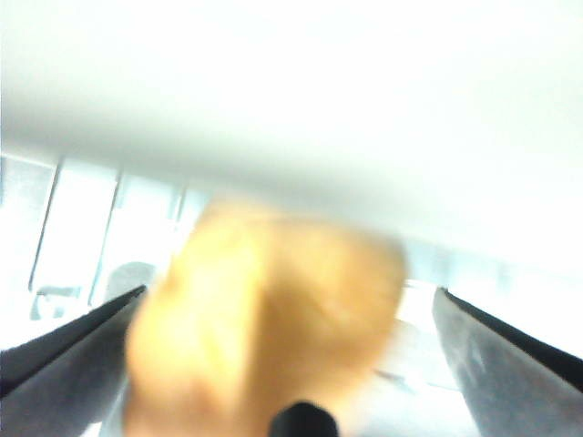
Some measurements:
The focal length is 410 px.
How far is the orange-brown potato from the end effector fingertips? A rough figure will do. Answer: about 3 cm
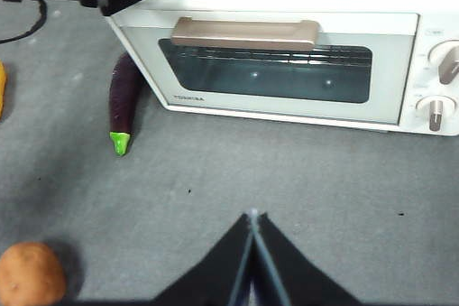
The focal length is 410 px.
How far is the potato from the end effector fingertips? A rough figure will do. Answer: about 39 cm
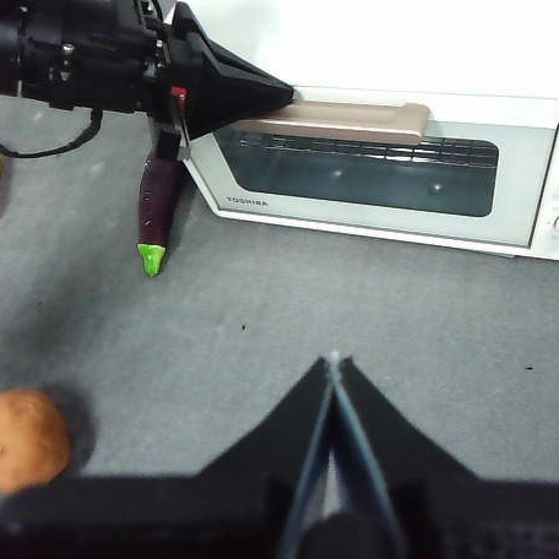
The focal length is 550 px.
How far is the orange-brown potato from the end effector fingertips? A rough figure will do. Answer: about 40 cm
